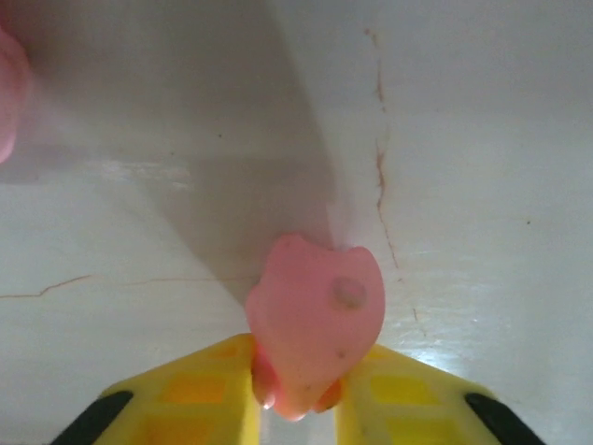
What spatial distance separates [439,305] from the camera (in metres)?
0.101

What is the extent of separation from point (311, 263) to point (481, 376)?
0.082m

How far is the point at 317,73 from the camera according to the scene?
0.225 feet

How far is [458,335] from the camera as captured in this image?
0.355 feet

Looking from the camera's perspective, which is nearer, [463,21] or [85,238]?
[463,21]

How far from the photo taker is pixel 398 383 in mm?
71

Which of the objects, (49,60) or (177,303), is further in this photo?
(177,303)

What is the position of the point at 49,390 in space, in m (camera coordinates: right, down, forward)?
(-0.083, 0.056, 0.122)

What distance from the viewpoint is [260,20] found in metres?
0.064

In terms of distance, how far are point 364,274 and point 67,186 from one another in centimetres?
6.8

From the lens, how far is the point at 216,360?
0.250 ft

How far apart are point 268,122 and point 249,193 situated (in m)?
0.016

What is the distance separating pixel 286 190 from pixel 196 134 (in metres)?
0.022

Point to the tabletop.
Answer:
(464,138)

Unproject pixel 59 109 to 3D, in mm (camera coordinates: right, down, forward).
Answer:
(-47, -22, 71)

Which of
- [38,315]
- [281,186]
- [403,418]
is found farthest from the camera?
[38,315]

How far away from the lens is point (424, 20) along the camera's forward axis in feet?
0.210

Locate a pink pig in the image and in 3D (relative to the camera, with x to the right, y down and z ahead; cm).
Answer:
[315,311], at (0.4, 1.7, 7.1)

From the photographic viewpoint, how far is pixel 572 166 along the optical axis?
79mm
